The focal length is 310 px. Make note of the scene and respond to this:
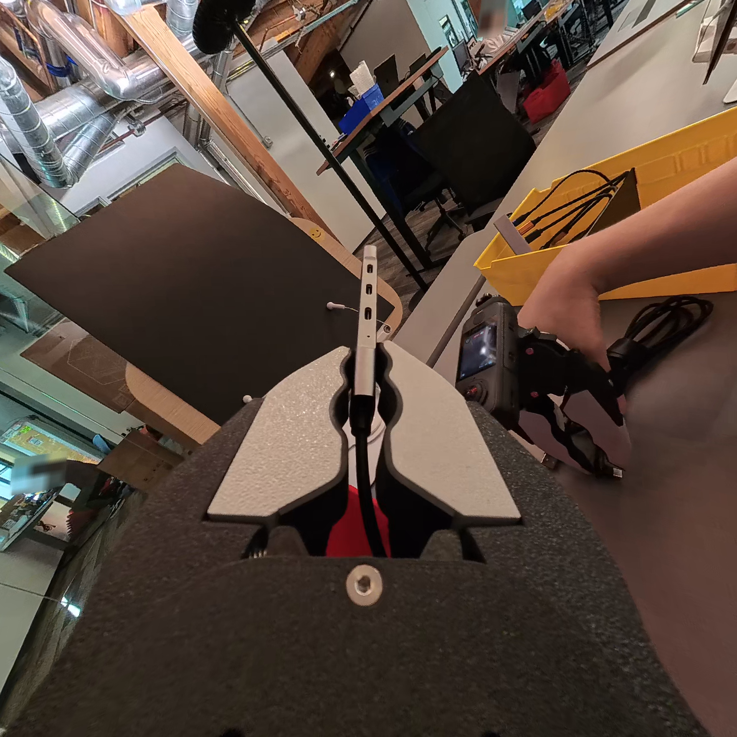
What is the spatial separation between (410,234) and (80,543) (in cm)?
591.6

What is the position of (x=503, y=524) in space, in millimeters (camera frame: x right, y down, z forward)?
(27, 32, 63)

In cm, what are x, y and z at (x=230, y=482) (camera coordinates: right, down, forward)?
(-3.1, 2.5, 6.9)

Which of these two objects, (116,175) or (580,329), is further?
(116,175)

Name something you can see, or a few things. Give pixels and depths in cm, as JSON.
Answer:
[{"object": "hub", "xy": [367, 315], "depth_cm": 13.7}, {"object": "wooden beam", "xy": [223, 108], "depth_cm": 249.4}]

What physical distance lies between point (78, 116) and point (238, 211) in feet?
11.118

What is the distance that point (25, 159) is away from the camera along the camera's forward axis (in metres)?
2.366

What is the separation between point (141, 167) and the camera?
3.253 metres

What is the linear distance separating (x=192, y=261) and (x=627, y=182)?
61.1cm

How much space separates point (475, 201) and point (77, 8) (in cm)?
347.5

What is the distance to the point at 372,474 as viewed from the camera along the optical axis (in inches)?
18.44

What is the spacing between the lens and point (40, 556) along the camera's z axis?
4021 millimetres

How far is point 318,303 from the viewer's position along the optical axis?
44.7cm

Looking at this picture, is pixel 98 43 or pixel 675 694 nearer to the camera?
pixel 675 694

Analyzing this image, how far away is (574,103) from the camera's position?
1178 millimetres

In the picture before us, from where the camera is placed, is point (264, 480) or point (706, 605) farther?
point (706, 605)

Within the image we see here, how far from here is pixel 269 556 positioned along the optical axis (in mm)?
56

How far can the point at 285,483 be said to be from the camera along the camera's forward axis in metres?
0.069
